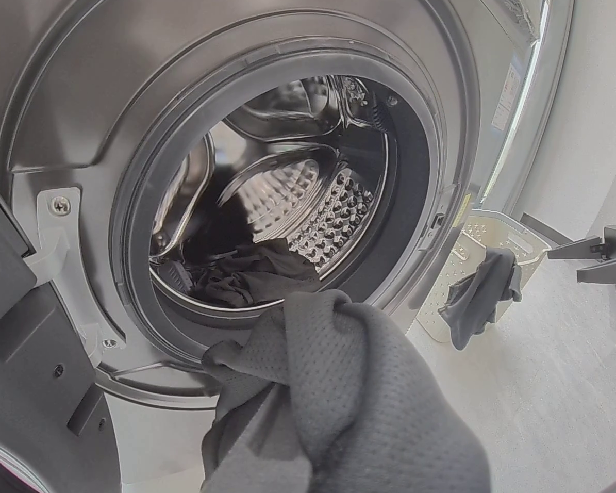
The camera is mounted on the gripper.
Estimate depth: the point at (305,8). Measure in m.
Looks like 0.11 m.
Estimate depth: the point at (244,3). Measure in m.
Looks like 0.10 m.
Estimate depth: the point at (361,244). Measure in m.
Looks like 0.38 m.
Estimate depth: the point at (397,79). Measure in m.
Looks like 0.17 m.
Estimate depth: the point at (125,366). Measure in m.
Looks like 0.19 m.
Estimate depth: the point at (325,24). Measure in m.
Looks like 0.12 m.
